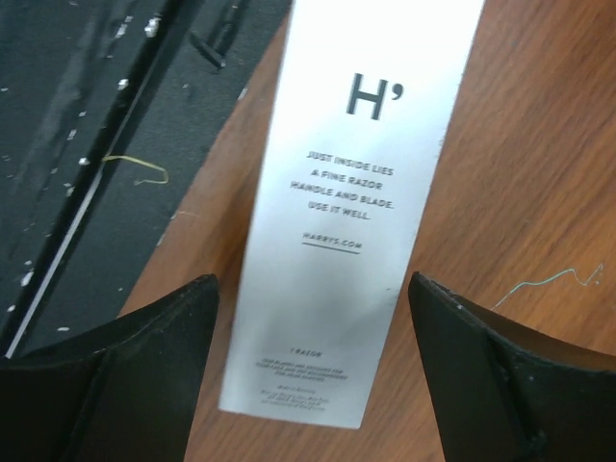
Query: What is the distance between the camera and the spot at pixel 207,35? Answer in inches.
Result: around 5.7 in
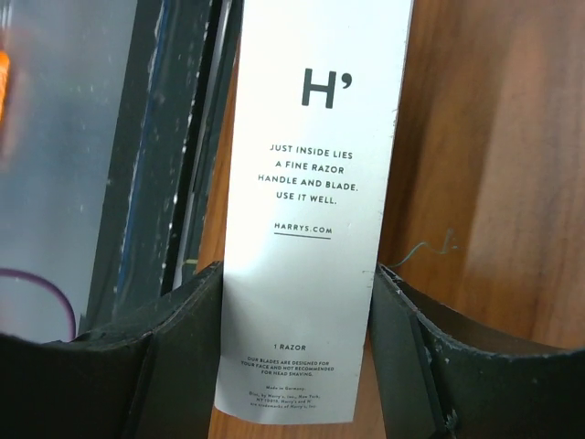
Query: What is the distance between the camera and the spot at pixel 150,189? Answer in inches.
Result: around 12.5 in
